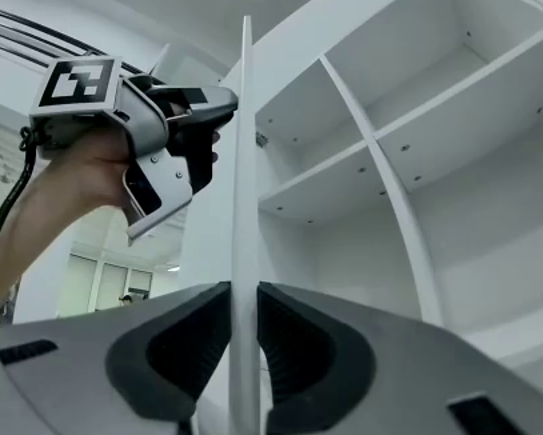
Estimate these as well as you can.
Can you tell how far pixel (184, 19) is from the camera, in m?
2.301 m.
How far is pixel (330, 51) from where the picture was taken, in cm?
39.1 cm.
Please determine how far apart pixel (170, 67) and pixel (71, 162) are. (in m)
4.078 m.
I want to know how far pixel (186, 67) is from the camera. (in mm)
2827 mm.
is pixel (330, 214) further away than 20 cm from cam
Yes.
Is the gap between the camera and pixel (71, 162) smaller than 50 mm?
No.
